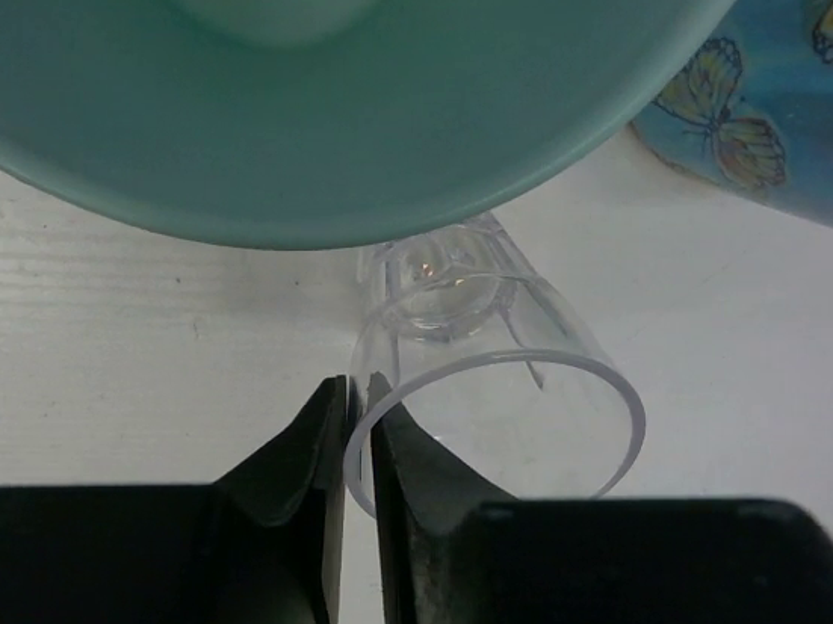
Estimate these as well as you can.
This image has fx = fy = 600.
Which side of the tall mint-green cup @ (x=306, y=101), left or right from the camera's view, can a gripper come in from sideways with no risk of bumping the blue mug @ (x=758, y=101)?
Left
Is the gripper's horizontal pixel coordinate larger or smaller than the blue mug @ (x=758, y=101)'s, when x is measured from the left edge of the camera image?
Smaller
